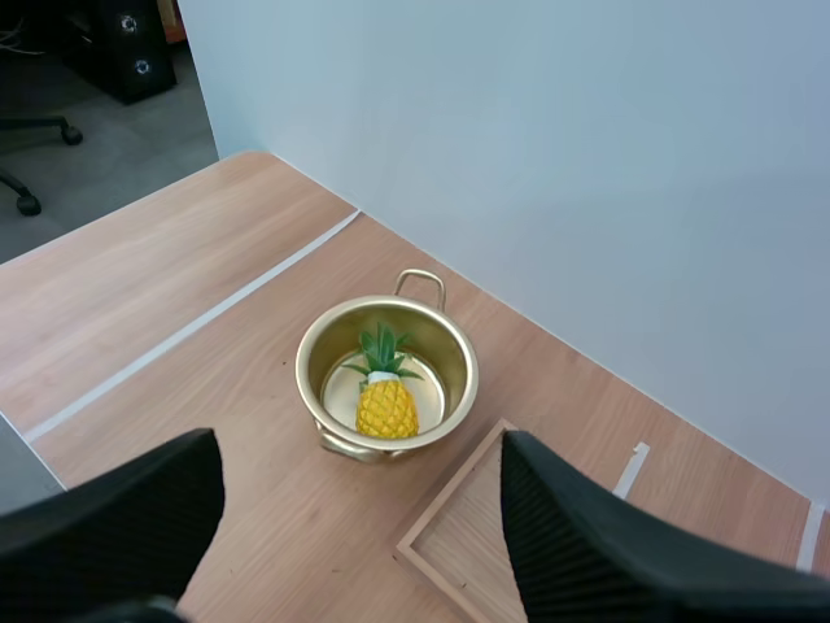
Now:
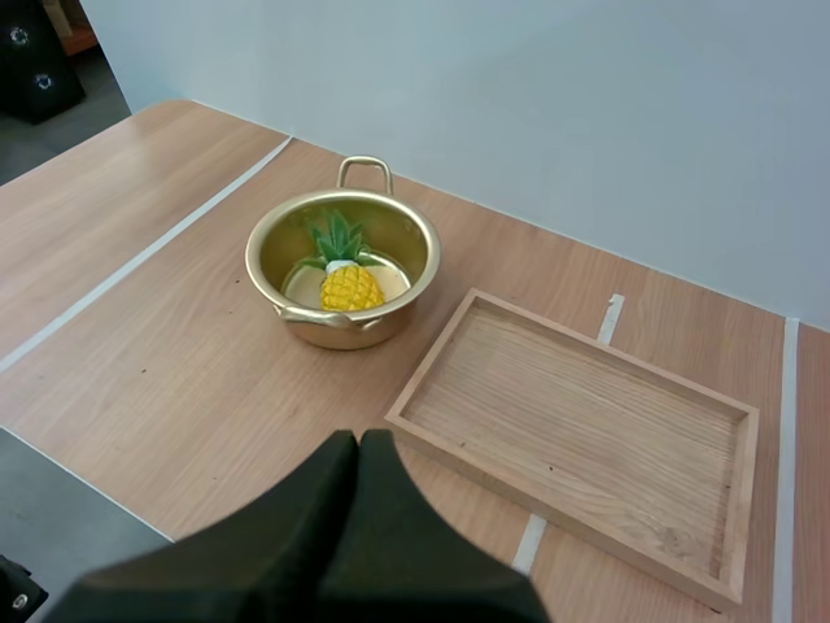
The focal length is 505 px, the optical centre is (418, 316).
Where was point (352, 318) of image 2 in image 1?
[382, 449]
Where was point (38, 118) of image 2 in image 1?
[130, 100]
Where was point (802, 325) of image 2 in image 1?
[826, 514]
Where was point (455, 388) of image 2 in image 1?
[467, 522]
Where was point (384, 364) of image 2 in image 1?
[405, 479]
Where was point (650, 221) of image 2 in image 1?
[690, 379]
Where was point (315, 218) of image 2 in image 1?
[366, 320]
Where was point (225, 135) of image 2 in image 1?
[298, 198]
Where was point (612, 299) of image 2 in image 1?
[637, 447]
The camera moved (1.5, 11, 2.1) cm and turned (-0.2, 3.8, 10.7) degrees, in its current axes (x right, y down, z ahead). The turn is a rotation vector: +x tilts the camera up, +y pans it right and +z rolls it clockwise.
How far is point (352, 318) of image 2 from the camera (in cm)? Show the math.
In image 1: (382, 449)
Lens distortion: small
Without the rotation = (382, 449) rotated by (0.2, -3.8, -10.7) degrees = (374, 455)
Parallax in y = 455 − 318 = 137 px
Pixels from centre = 455 − 316 = 139 px
Depth = (focal length × move down − pixels from centre × move ahead) / parallax = (505 × 11 − 139 × 2.1) / 137 = (5555 − 291.9) / 137 = 5263.1 / 137 = 38.4 cm
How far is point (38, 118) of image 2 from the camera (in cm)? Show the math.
In image 1: (130, 100)
Lens distortion: small
Without the rotation = (130, 100) rotated by (0.2, -3.8, -10.7) degrees = (46, 151)
Parallax in y = 151 − 118 = 33 px
Pixels from centre = 151 − 316 = -165 px
Depth = (focal length × move down − pixels from centre × move ahead) / parallax = (505 × 11 − (-165) × 2.1) / 33 = (5555 − (-346.5)) / 33 = 5901.5 / 33 = 178.8 cm
